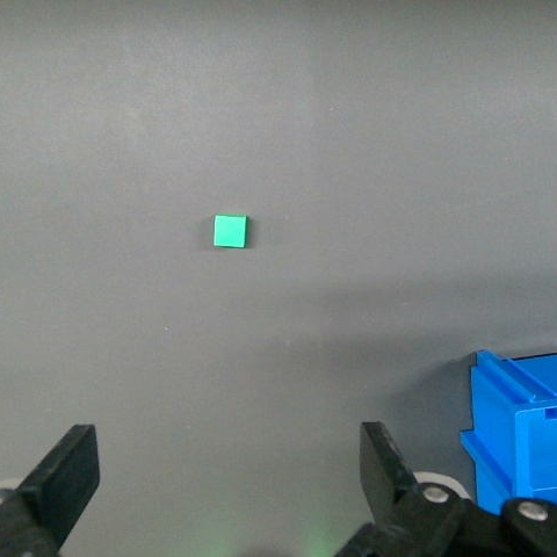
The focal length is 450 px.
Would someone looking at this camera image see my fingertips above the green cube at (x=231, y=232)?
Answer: No.
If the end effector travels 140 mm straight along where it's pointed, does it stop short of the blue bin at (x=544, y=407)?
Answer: Yes.
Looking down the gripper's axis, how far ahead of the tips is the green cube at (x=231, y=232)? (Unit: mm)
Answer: ~374 mm.
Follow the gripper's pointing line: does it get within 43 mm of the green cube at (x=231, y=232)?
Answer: No.
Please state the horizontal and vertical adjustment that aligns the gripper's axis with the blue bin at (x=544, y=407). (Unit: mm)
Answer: 295 mm right, 86 mm down.
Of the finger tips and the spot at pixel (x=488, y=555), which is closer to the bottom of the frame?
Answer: The spot at pixel (x=488, y=555).
